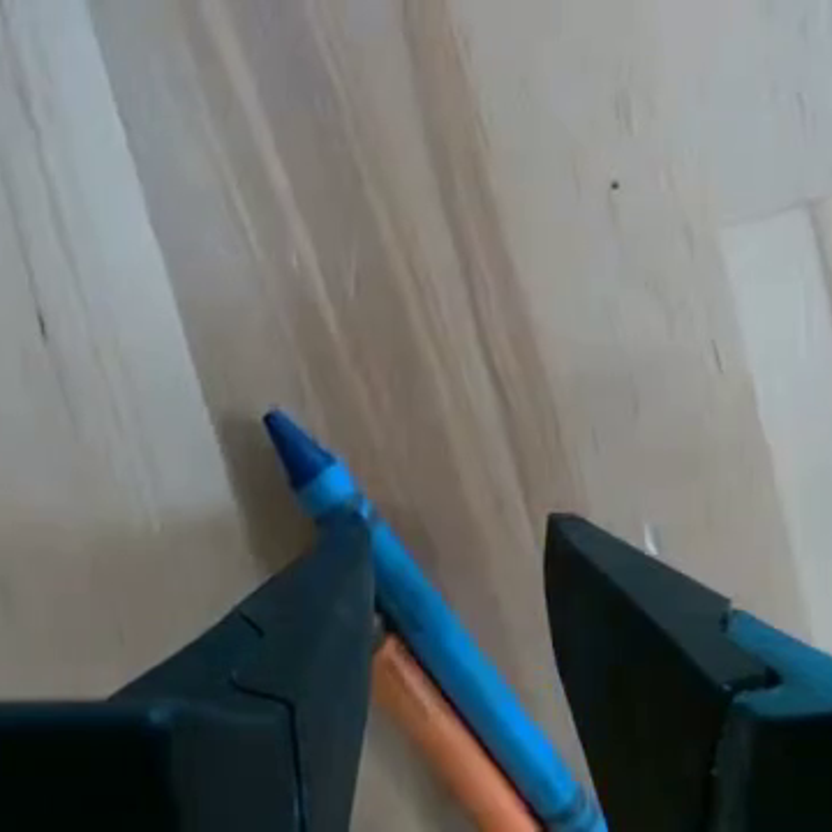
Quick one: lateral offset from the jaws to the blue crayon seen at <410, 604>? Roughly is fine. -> left 1 cm
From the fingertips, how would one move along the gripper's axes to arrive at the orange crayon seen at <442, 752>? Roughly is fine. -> left 0 cm / down 4 cm / back 0 cm
